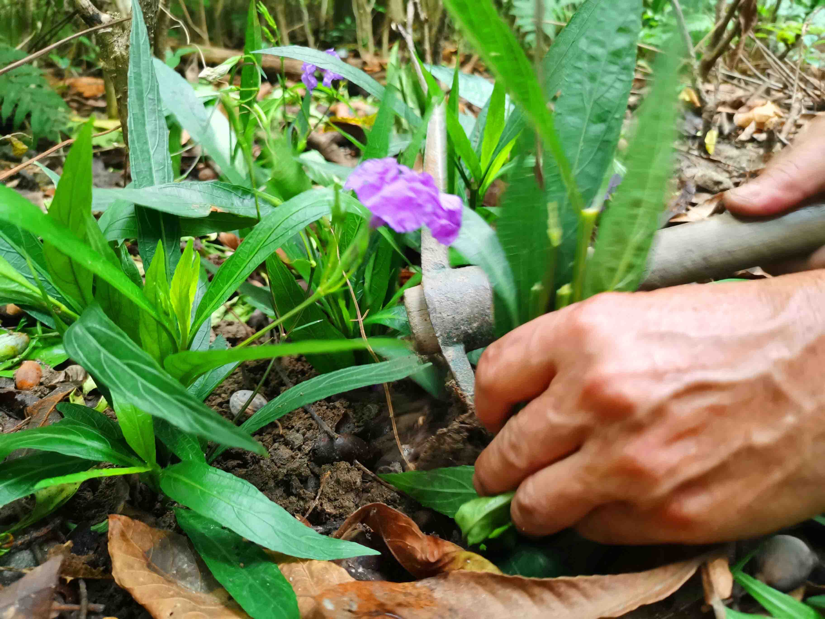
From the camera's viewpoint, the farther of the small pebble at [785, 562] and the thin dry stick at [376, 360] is the thin dry stick.
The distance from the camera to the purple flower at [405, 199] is 26.4 cm.
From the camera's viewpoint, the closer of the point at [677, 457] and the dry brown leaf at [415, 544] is the point at [677, 457].
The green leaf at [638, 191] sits 26.9 cm from the camera.
